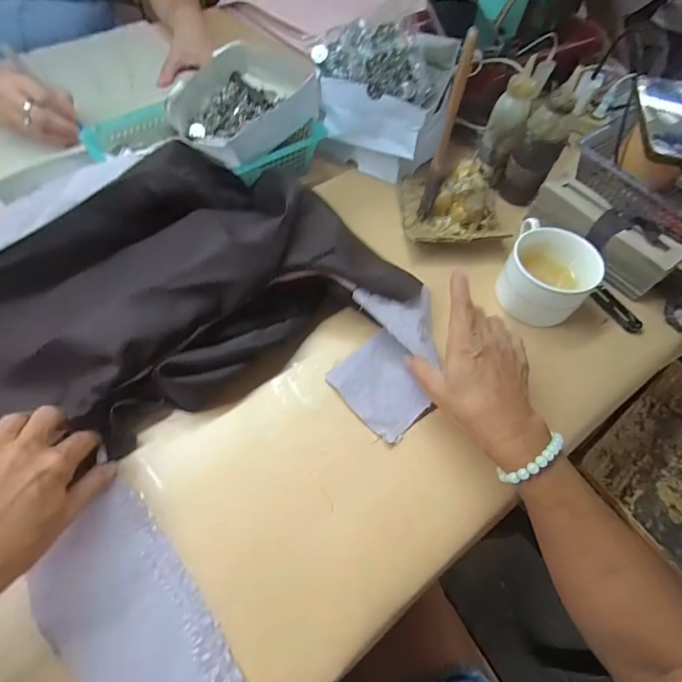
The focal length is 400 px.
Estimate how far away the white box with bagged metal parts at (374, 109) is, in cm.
48.5
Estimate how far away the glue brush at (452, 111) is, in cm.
41.9
